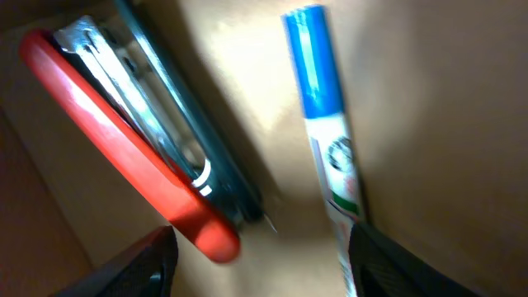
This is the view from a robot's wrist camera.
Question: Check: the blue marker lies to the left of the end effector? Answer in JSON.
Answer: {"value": false}

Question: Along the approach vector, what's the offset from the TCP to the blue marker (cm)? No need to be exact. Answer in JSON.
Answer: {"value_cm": 3}

